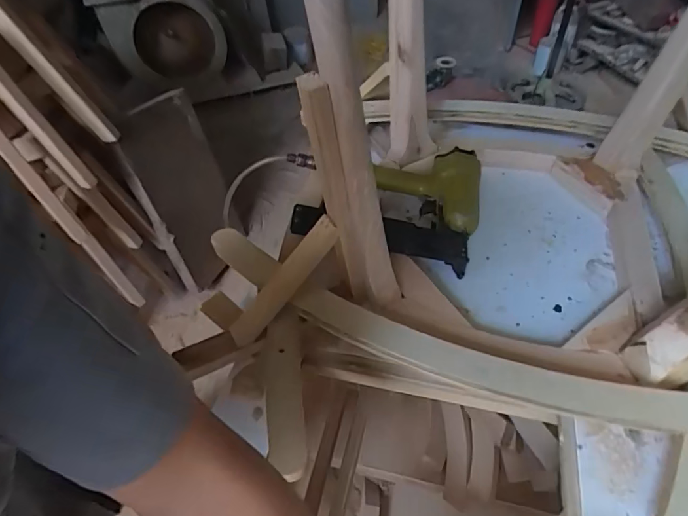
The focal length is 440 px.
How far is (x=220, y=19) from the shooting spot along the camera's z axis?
6.746 feet

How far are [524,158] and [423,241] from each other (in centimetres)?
33.7

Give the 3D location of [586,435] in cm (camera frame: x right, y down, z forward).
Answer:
(30.3, 22.1, 52.0)

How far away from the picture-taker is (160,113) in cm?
148.5

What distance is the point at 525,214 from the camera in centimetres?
77.2

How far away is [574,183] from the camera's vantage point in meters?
0.79

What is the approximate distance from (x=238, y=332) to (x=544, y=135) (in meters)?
0.74

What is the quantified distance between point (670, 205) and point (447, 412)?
0.57 metres

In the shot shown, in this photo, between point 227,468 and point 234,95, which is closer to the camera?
point 227,468

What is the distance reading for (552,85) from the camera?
7.817ft

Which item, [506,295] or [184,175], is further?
[184,175]

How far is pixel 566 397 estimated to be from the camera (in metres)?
0.47

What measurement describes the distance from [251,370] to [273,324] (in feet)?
0.29

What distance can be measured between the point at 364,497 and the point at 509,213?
85.1 centimetres

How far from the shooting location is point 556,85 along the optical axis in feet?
7.98

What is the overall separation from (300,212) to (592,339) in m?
0.45

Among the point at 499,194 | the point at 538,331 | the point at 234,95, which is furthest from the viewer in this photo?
the point at 234,95

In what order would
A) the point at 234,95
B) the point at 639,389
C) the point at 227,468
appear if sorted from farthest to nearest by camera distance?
the point at 234,95 > the point at 639,389 > the point at 227,468

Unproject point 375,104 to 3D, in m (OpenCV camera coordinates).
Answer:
(0.067, -0.316, 0.898)

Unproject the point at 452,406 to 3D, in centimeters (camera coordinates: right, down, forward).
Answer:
(22.8, 31.2, 90.0)

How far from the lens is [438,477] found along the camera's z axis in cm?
91.4

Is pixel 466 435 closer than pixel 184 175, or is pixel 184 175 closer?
pixel 466 435

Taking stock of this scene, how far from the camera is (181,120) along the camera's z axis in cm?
152.0
